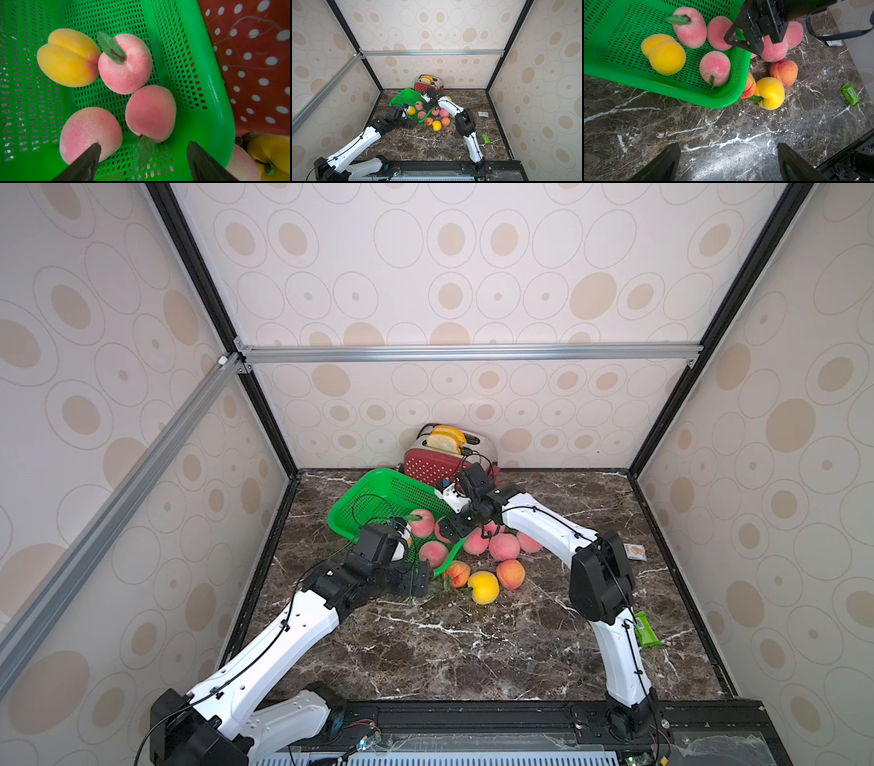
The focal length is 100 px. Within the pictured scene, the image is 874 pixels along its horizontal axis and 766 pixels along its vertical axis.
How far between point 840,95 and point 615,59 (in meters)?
0.744

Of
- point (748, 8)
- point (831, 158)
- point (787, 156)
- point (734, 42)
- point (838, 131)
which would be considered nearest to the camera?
point (787, 156)

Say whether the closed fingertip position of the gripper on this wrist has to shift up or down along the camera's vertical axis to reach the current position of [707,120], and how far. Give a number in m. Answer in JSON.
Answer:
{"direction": "down", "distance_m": 0.025}

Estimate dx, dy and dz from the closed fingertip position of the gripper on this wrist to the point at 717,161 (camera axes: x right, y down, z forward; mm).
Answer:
(-25, 117, 158)

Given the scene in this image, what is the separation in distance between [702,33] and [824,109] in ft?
1.560

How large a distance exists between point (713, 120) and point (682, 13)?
0.247m

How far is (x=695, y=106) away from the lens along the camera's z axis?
265mm

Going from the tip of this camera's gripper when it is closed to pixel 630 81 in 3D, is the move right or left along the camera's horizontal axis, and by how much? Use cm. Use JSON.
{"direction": "left", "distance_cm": 15.0}

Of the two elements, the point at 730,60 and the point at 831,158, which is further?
the point at 831,158

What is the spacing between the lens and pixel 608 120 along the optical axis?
0.218m

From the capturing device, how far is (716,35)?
9.52 inches

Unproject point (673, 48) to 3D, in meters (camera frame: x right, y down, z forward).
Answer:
(-0.110, -0.079, 0.206)

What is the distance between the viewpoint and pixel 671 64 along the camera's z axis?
208 mm

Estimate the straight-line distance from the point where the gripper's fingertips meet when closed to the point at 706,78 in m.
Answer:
0.165

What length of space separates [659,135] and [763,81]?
0.923ft

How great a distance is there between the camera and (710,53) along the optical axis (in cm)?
22.6

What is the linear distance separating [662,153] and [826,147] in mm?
486

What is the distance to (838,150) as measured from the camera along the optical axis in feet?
1.161

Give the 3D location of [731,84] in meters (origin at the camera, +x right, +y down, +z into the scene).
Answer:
(0.008, -0.011, 0.220)

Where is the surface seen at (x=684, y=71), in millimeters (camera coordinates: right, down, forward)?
(-116, -47, 270)

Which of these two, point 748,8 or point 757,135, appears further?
point 757,135

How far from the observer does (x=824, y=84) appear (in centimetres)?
39.6

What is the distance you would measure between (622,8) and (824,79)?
2.266ft

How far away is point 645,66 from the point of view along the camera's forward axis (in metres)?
0.250

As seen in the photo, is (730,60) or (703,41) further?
(730,60)

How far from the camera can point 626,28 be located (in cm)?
25.6

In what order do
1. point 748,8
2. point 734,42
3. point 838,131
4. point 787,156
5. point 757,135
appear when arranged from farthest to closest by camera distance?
1. point 838,131
2. point 757,135
3. point 734,42
4. point 748,8
5. point 787,156
